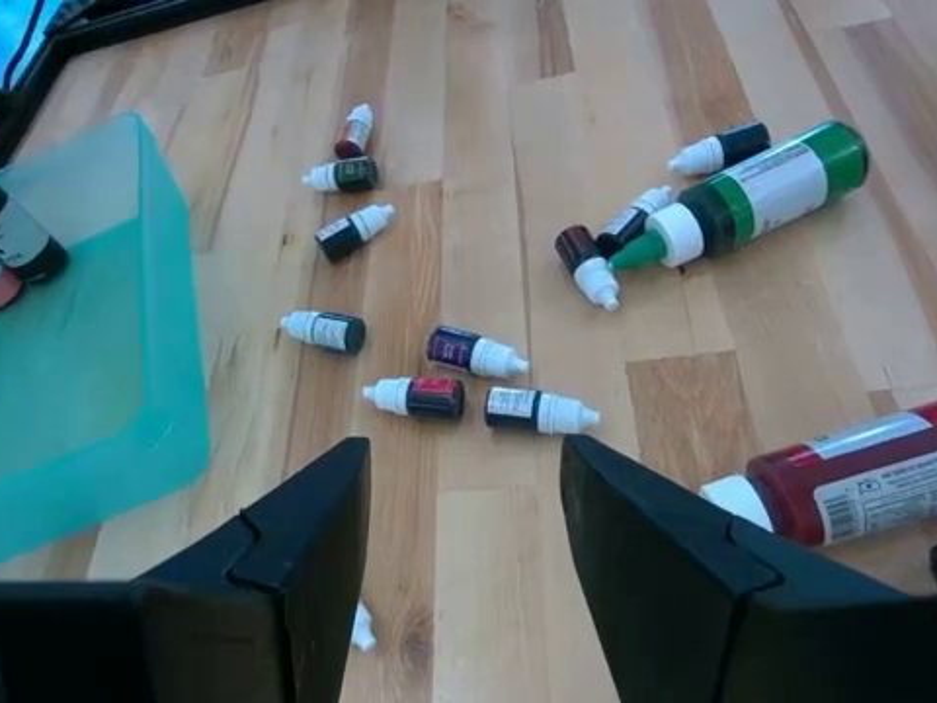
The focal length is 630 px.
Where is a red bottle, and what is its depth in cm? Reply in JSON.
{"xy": [936, 457], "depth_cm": 20.3}
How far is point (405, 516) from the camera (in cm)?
27.9
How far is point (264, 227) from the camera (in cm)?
41.2
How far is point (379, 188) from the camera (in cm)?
40.2
